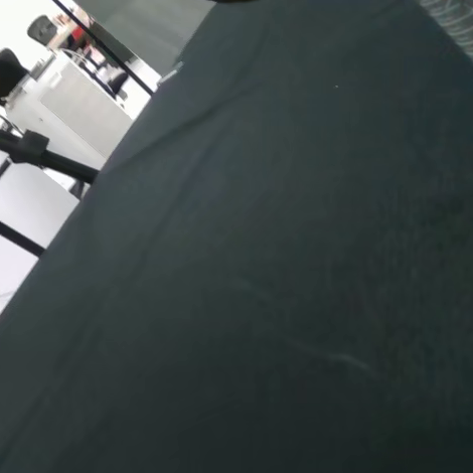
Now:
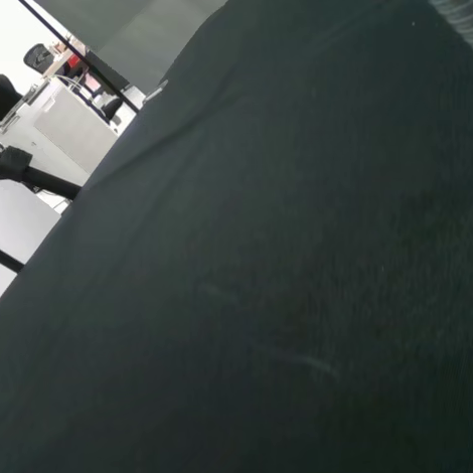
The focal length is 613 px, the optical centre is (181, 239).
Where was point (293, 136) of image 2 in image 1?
[317, 130]
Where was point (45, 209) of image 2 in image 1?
[55, 188]
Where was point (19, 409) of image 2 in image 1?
[53, 394]
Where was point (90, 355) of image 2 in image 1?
[121, 344]
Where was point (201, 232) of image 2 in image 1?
[228, 225]
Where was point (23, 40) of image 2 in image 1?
[26, 12]
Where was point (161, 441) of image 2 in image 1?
[201, 430]
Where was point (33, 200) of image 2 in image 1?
[42, 178]
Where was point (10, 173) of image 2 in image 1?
[27, 157]
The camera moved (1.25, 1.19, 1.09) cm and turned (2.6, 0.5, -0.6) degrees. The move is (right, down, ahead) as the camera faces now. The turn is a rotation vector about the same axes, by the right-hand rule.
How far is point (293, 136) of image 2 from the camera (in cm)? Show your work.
Same point in image 1: (317, 130)
Lens distortion: small
With the camera's turn undone = (317, 130) rotated by (-2.6, -0.5, 0.6) degrees = (311, 160)
Disparity in y = 160 - 136 = 24 px
Pixels from centre = 160 - 239 = -79 px
Depth = (focal length * move down - pixels from centre * move ahead) / disparity = (613 * 1.19 - (-79) * 1.09) / 24 = (729.47 - (-86.11)) / 24 = 815.58 / 24 = 34.0 cm
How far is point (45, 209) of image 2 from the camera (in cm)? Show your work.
Same point in image 1: (55, 188)
Lens distortion: small
With the camera's turn undone = (55, 188) rotated by (-2.6, -0.5, 0.6) degrees = (50, 215)
Disparity in y = 215 - 209 = 6 px, too small to triangulate
Depth by eye: about 247.6 cm
